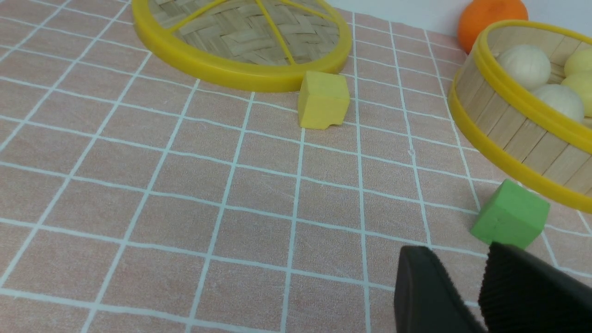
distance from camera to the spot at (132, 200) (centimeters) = 26.6
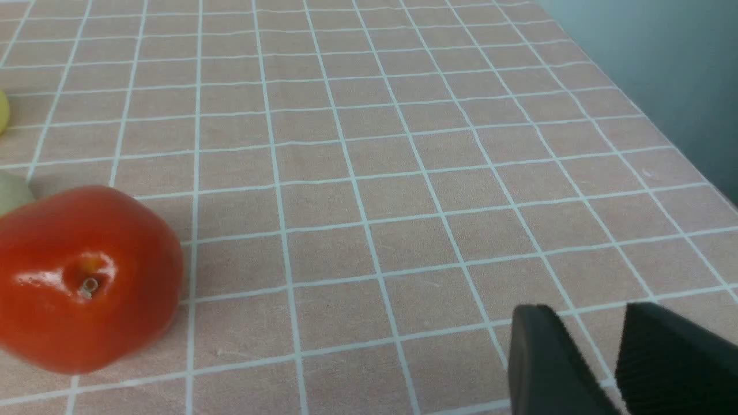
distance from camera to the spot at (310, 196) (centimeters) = 30.5
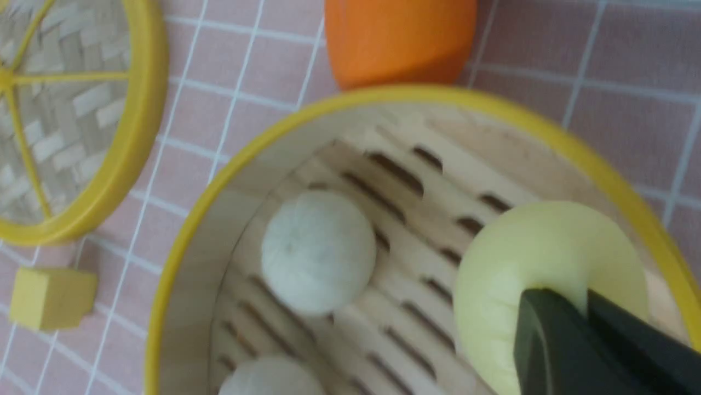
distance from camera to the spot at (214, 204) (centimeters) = 22.0
